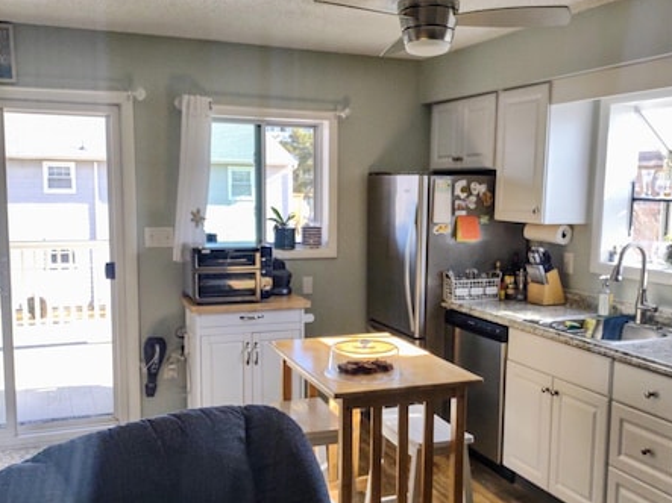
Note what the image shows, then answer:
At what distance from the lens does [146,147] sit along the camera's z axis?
375 centimetres

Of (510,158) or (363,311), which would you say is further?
(363,311)

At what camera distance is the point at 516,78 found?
3464 millimetres

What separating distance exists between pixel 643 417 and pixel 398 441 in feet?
3.21

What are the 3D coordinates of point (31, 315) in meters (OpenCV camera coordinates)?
(-2.33, 0.49, 4.91)

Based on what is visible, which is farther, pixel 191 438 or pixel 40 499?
pixel 191 438

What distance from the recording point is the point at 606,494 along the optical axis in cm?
261

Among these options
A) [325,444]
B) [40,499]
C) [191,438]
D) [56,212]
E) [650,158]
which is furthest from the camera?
[56,212]

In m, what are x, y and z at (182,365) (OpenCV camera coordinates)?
(-0.93, 0.70, 3.89)

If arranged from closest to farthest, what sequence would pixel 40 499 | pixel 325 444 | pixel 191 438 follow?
pixel 40 499, pixel 191 438, pixel 325 444

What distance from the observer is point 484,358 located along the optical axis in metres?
3.34

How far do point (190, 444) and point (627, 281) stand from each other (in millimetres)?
2493

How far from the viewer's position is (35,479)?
131 centimetres

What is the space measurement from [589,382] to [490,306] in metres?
0.84

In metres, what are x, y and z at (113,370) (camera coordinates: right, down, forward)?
(-1.35, 0.72, 3.88)

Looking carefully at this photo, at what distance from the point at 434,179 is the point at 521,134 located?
1.79 ft

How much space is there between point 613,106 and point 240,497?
2.80 meters

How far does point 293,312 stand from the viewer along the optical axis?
3698 mm

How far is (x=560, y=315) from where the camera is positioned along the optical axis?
3203 mm

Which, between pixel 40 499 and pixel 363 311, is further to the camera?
pixel 363 311

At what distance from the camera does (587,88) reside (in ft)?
10.1

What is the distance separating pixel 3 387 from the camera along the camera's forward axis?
372 centimetres

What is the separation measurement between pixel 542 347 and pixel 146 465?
2048 millimetres
